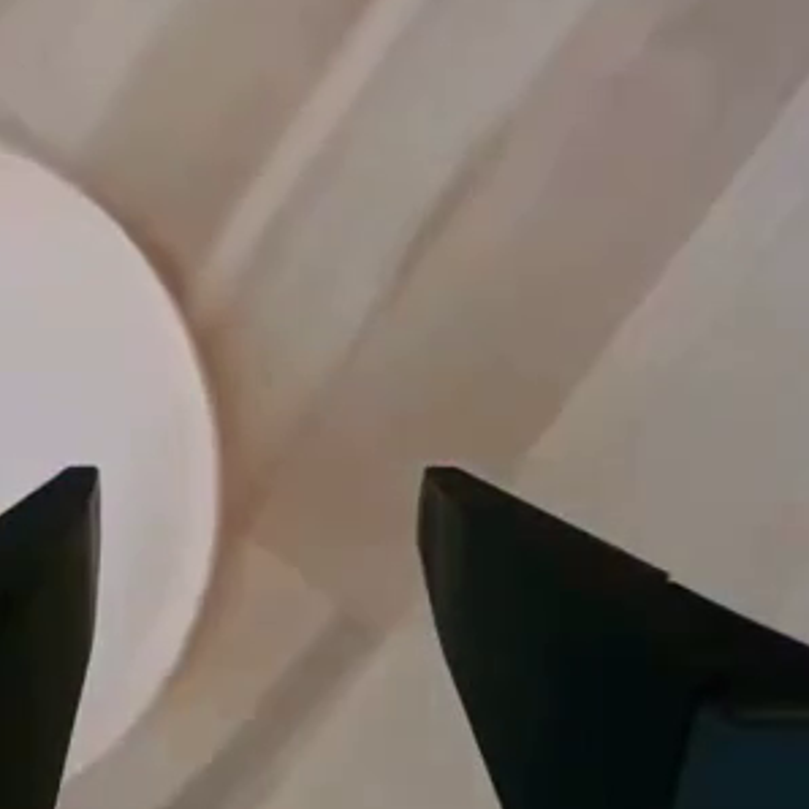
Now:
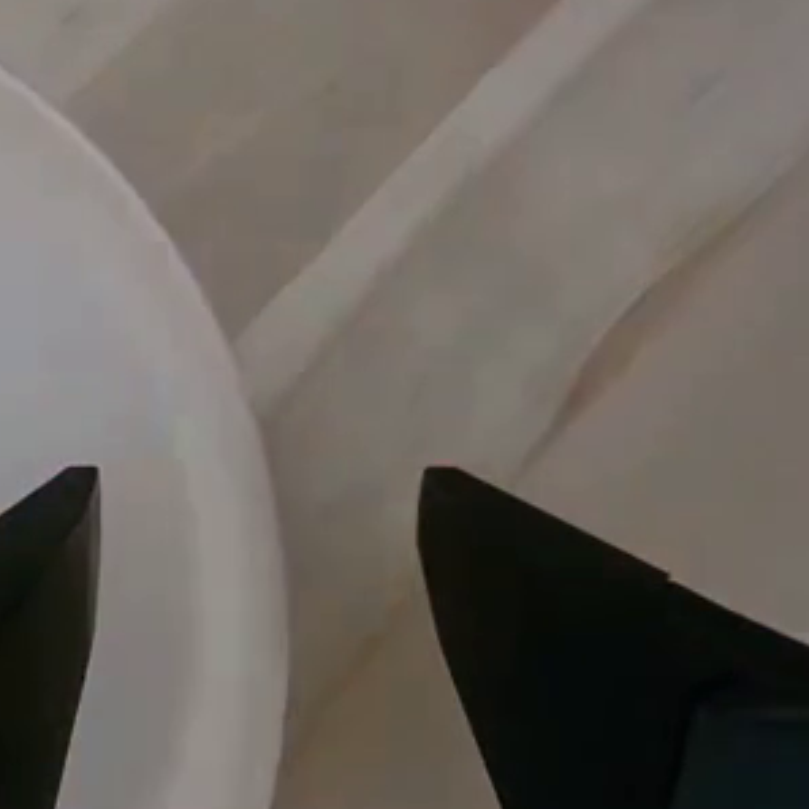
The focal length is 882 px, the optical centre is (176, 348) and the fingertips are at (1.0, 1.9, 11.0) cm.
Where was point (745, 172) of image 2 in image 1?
[508, 93]
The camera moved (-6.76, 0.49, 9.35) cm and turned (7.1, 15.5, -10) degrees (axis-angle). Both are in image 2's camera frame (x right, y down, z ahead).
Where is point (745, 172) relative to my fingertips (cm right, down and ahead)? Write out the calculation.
In image 1: (508, 93)
Lens distortion: small
Corrected for the turn = (508, 93) rotated by (-7.1, -15.5, 10) degrees = (277, 256)
Disparity in x = 277 − 745 = -468 px
Pixels from centre = 277 − 176 = 101 px
Depth = (focal length × move right − pixels from centre × move ahead) / disparity = (882 × (-6.76) − 101 × 9.35) / (-468) = (-5962.32 − 944.35) / (-468) = -6906.67 / (-468) = 14.8 cm
Right of the camera = (x − centre x) × depth / focal length = (745 − 176) × 14.8 / 882 = 9.5 cm
Down from the camera = (y − centre y) × depth / focal length = (172 − 348) × 14.8 / 882 = -3.0 cm
From the fingertips = (right, down, depth) − fingertips = (9.5, -3.0, 14.8) − (1.0, 1.9, 11.0) = (8.5, -4.9, 3.8) cm
If I closed now, would that point be between the fingertips? no
